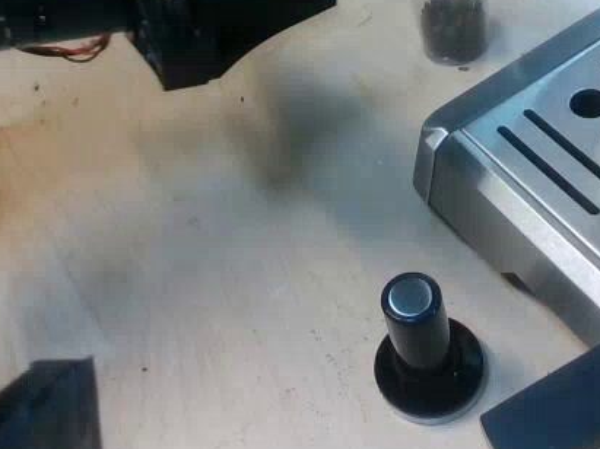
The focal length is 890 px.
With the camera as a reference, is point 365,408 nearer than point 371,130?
Yes

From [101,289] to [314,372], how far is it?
0.133 metres

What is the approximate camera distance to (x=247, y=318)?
0.452 m

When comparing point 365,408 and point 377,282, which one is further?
point 377,282

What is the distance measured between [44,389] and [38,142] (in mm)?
494

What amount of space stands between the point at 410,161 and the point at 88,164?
19.7 centimetres

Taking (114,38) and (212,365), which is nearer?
(212,365)

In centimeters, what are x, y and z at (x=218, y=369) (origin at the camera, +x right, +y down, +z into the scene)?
(-4.0, 7.1, 43.9)

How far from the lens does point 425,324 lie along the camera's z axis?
0.353 m

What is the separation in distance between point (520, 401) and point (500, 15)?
360mm

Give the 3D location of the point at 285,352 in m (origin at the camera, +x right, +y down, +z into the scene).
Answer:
(-0.007, 0.062, 0.435)

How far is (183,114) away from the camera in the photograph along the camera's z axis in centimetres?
55.1

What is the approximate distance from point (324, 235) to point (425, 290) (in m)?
0.124

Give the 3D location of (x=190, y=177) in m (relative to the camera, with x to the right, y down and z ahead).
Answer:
(-0.063, -0.027, 0.519)

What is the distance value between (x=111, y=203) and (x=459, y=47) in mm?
220

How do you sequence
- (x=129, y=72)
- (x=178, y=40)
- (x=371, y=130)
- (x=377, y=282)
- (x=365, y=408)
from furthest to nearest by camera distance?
1. (x=129, y=72)
2. (x=371, y=130)
3. (x=377, y=282)
4. (x=365, y=408)
5. (x=178, y=40)

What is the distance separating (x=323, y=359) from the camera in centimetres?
42.7

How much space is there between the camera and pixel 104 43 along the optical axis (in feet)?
1.940

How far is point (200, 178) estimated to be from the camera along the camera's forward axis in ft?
1.694

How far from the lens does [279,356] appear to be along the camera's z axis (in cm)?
43.4

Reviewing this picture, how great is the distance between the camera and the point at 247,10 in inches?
15.28

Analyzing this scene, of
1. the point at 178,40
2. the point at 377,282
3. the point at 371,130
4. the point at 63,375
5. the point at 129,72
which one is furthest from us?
the point at 129,72

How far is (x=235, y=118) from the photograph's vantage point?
1.764ft
